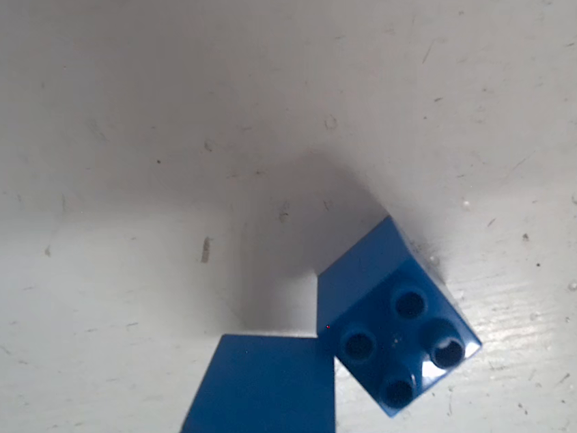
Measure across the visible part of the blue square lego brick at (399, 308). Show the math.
Physical size ≈ 3.0 cm
Edges: (337, 357), (436, 280)
Apparent size = √((436 − 337)² + (357 − 280)²) = 125 px
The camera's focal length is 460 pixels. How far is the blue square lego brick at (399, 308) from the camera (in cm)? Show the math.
Depth = focal length × physical size ÷ apparent size = 460 × 3.0 ÷ 125 = 11.0 cm
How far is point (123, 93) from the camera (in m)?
0.14
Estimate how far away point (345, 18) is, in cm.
13.4
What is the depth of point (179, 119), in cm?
14.0
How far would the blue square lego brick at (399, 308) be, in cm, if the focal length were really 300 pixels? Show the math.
Depth = focal length × physical size ÷ apparent size = 300 × 3.0 ÷ 125 = 7.2 cm
